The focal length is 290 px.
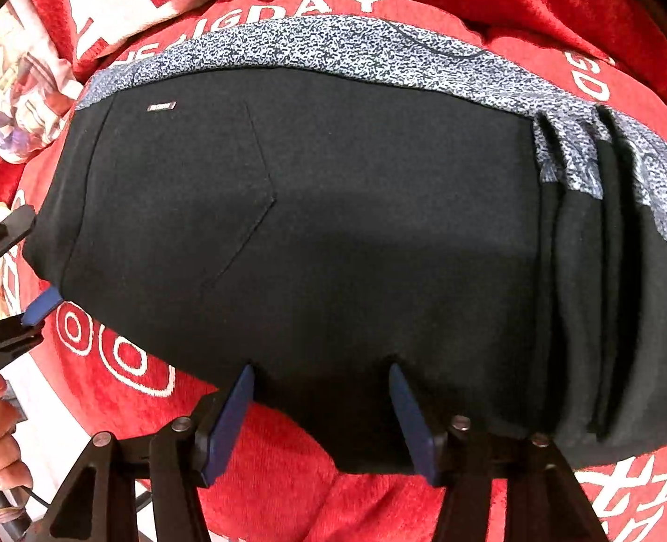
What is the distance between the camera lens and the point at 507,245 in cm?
10.3

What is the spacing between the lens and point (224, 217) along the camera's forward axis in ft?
0.390

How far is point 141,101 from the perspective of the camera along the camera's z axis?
0.412 ft

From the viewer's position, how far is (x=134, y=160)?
126 millimetres

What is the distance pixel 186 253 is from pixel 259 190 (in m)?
0.045

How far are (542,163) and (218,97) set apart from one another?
6.22 inches

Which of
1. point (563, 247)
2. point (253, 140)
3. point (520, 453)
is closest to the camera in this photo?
point (520, 453)

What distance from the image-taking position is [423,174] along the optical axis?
4.29 inches

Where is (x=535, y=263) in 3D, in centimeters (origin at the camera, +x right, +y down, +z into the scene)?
(8.5, -0.5, 10.0)

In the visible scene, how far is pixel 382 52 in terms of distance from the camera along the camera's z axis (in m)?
0.108

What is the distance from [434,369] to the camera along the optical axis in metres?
0.107

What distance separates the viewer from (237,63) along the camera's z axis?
11.7 centimetres

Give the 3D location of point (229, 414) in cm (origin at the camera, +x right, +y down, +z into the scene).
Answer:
(-3.4, 4.7, 8.2)

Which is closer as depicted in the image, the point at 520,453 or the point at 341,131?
the point at 520,453

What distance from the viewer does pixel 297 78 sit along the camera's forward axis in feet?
0.383

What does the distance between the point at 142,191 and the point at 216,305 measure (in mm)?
77

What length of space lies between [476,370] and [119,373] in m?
0.211

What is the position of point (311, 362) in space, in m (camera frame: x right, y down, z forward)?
(-0.009, 0.038, 0.115)

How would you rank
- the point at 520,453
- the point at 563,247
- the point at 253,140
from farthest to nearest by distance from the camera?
the point at 253,140 > the point at 563,247 > the point at 520,453

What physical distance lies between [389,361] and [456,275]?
4.4cm

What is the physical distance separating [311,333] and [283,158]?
74 mm

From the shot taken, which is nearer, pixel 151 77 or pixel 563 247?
pixel 563 247

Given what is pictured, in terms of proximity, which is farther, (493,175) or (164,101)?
(164,101)
